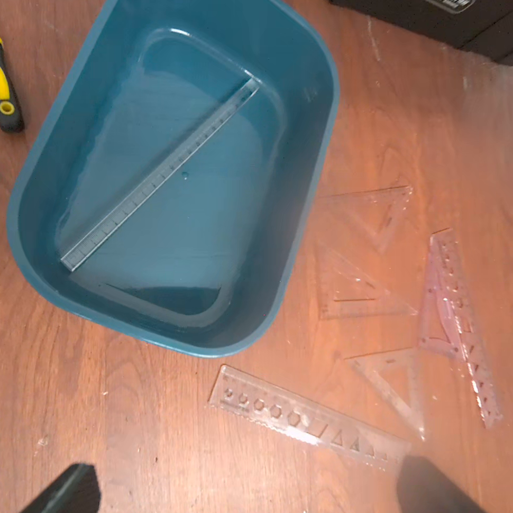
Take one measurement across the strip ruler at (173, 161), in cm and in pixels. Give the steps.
Real span ≈ 21.5 cm
Opposite edges: (65, 266), (257, 81)
Span in the image = √((257 − 65)² + (266 − 81)²) = 267 px
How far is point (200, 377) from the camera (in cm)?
27.9
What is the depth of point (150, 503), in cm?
25.6
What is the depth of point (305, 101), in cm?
30.4
